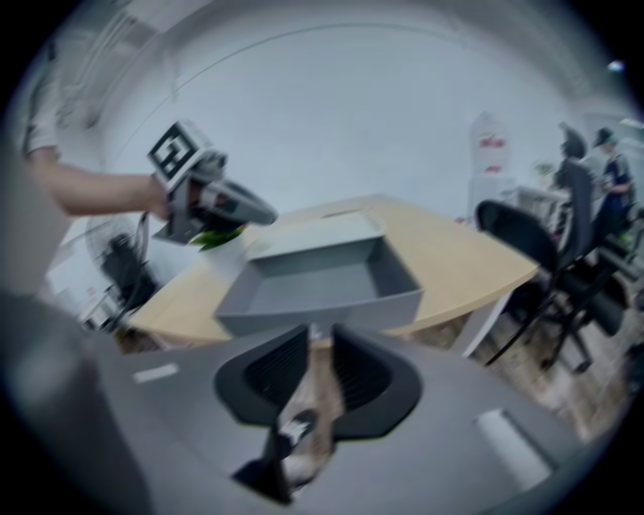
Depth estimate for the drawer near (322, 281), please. 0.258m
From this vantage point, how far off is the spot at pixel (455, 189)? 0.950m
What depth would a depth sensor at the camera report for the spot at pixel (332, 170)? 0.943m
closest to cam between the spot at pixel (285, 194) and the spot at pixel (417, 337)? the spot at pixel (417, 337)
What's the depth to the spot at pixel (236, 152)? 0.866m
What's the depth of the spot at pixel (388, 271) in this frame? 0.229m
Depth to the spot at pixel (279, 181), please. 0.972m
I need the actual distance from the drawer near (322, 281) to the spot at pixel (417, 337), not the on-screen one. 0.926m
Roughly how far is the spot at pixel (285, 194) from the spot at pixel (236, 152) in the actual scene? 0.473m
